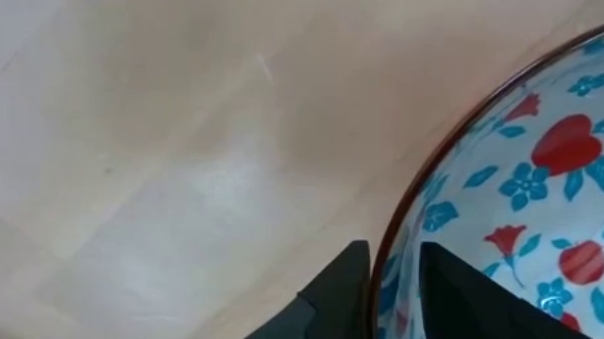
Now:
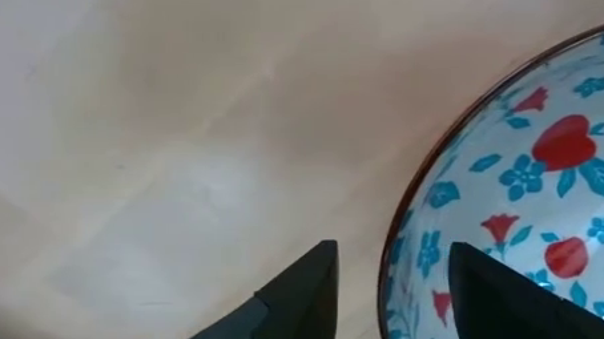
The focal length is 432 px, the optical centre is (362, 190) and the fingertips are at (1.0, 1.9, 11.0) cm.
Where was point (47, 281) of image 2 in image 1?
[35, 293]
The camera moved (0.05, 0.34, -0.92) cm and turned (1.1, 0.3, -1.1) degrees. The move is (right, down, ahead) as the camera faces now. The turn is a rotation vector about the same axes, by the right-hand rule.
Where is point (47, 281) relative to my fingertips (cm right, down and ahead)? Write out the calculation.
In image 1: (35, 293)
Lens distortion: small
Corrected for the turn = (35, 293) rotated by (-1.1, -0.3, 1.1) degrees = (28, 296)
Parallax in x = 28 - 47 = -19 px
Pixels from centre = 28 - 362 = -334 px
Depth = (focal length × move right - pixels from centre × move ahead) / parallax = (432 × 0.05 - (-334) × (-0.92)) / (-19) = (21.6 - 307.28) / (-19) = -285.68 / (-19) = 15.0 cm
Right of the camera ≈ -11.1 cm
Down from the camera ≈ 3.2 cm
From the fingertips = (right, down, depth) - fingertips = (-11.1, 3.2, 15.0) - (1.0, 1.9, 11.0) = (-12.1, 1.3, 4.0) cm
Between the fingers? no
